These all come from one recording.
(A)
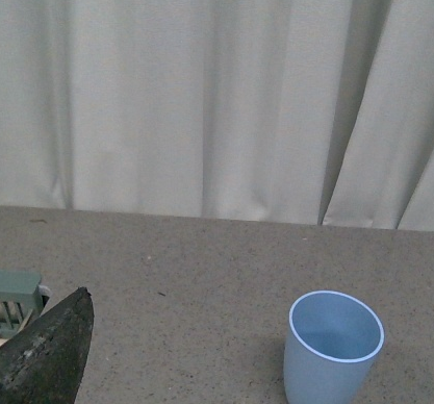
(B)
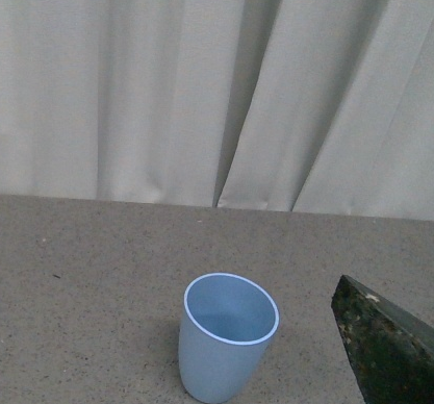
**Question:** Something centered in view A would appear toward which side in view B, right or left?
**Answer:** left

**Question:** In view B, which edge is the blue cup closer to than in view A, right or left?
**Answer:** left

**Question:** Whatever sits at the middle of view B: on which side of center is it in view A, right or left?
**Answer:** right

